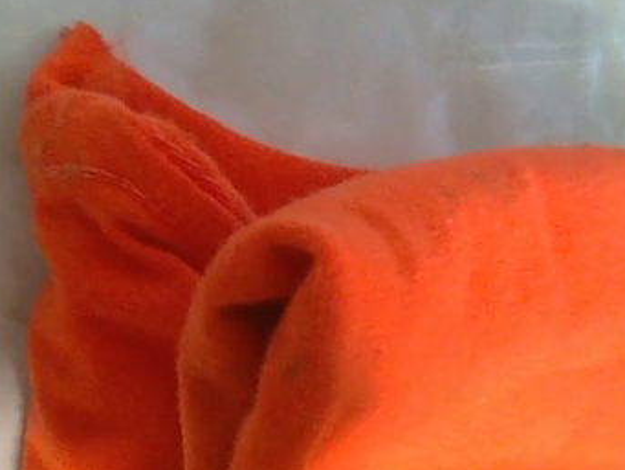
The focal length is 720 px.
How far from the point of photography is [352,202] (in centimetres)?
9.1

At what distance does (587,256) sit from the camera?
129mm

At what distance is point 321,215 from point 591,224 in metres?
0.070

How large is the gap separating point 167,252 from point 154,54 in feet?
0.119

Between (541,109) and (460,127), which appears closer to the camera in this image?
(460,127)

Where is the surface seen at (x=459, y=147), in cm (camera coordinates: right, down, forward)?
(3.7, -2.2, 19.1)

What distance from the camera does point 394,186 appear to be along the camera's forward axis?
0.335 ft

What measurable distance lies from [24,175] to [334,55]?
2.84 inches

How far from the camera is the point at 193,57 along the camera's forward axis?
0.410ft

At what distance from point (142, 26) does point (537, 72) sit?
0.134m

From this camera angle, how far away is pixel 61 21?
0.347ft

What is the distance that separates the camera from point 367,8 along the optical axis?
0.157 meters

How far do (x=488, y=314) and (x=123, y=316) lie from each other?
0.053 meters

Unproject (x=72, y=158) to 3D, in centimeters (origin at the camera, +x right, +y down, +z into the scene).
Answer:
(-3.4, -1.1, 9.9)

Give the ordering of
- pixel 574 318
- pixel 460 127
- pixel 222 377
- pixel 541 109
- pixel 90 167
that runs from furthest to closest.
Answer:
pixel 541 109 > pixel 460 127 > pixel 574 318 > pixel 90 167 > pixel 222 377

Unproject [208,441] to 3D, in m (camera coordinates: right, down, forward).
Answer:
(-0.011, 0.022, 0.075)

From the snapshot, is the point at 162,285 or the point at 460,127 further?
the point at 460,127

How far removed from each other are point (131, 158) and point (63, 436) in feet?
0.138

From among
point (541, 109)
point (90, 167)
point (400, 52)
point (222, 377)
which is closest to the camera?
point (222, 377)

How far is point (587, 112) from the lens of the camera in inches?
9.62

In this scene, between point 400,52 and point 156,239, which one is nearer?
point 156,239

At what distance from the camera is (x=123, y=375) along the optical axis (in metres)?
0.103

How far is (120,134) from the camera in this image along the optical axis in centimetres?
10.0
